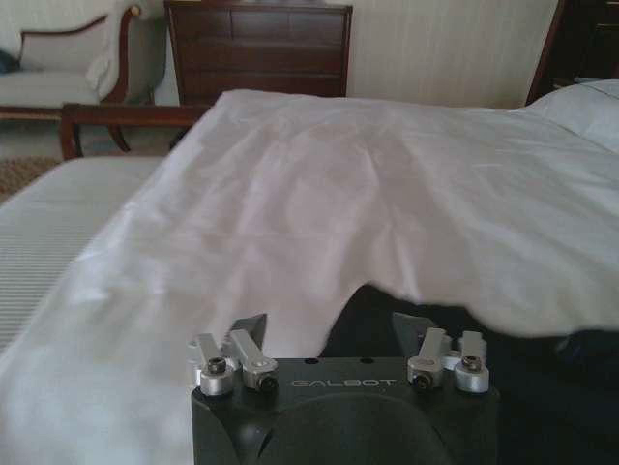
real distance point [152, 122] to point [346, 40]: 168.5 centimeters
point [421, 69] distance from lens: 294.5 centimeters
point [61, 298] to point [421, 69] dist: 309.3 centimeters
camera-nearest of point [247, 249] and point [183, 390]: Point [183, 390]
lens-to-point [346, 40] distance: 242.2 centimeters
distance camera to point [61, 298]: 41.6 centimeters
